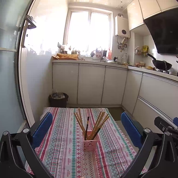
Please tell me the depth of the dark bin at (58, 99) as seen from the camera. Tell me briefly.

About 41 in.

From where this photo was taken, how far away is the striped tablecloth at (62, 150)? Tell me briefly.

Roughly 14 in.

Pick the farther one: the spot at (70, 38) or the pink perforated holder at (90, 143). Answer in a sentence.

The spot at (70, 38) is more distant.

Depth of the spot at (62, 74) from the viewer? Tell me briefly.

48 in.

The spot at (40, 154) vs the spot at (106, 80), which is nearer the lens? Answer in a sentence.

That's the spot at (40, 154).

The pink perforated holder at (90, 143) from the spot at (122, 93), distance? Tell me briefly.

Best guess: 49 in.

From the camera, how far is the spot at (122, 93)? Answer in a sentence.

That's 57 in.

Estimate the camera's range to the spot at (110, 123). Answer in a sentence.

I'd say 25 in.

